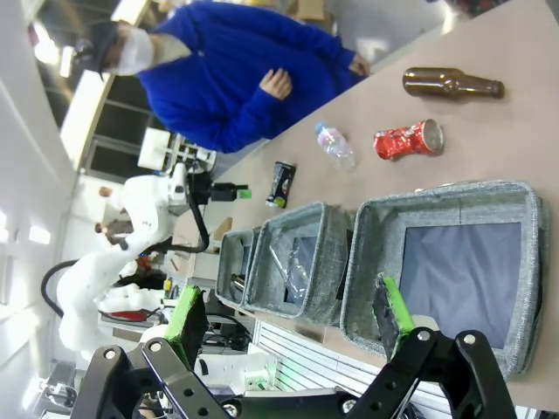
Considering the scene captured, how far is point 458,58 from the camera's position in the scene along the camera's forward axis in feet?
1.456

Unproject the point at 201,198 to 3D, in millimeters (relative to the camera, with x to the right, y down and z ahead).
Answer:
(-205, -46, 811)

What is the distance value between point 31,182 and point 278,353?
345.1cm

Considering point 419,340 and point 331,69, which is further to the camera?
point 331,69

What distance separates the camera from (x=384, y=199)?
44.7cm

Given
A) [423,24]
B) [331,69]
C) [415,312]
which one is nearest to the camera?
[415,312]

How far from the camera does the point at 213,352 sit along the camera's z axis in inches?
96.03

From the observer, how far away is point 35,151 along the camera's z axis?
278.4cm

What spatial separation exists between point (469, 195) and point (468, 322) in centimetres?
16.8

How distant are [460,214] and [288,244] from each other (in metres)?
0.477

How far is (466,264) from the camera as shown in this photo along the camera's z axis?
0.380m

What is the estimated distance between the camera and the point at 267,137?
106.2cm

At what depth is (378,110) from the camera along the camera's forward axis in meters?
0.619

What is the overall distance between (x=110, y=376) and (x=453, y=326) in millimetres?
420

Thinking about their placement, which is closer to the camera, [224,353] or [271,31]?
[271,31]

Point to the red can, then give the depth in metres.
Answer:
(409, 139), 0.475 metres

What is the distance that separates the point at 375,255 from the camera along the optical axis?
0.504 meters

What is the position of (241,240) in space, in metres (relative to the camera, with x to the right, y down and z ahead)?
(-0.135, 0.085, 1.106)
